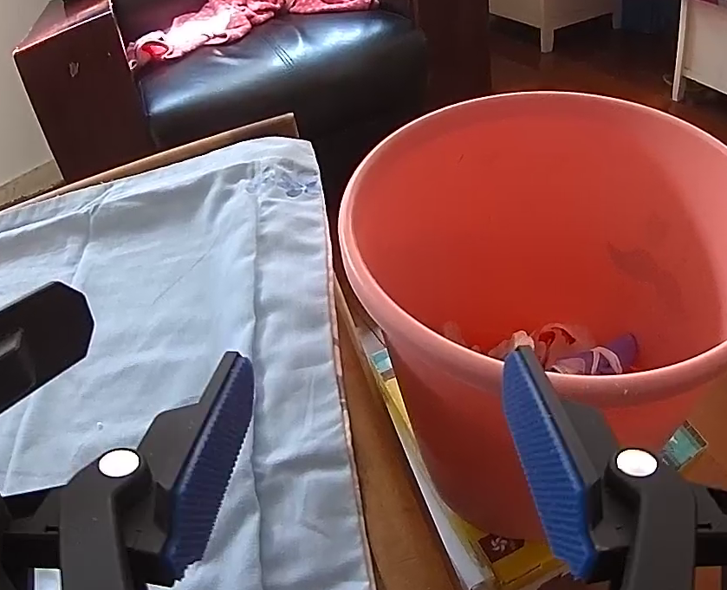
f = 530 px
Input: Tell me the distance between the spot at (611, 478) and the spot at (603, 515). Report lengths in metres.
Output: 0.007m
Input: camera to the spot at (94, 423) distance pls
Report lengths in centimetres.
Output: 23.3cm
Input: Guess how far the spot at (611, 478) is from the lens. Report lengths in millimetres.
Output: 76mm
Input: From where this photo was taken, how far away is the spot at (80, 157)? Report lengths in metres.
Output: 0.792m
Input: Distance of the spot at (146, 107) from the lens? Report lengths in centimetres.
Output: 81.9cm
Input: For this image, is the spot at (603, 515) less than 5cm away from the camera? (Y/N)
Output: N
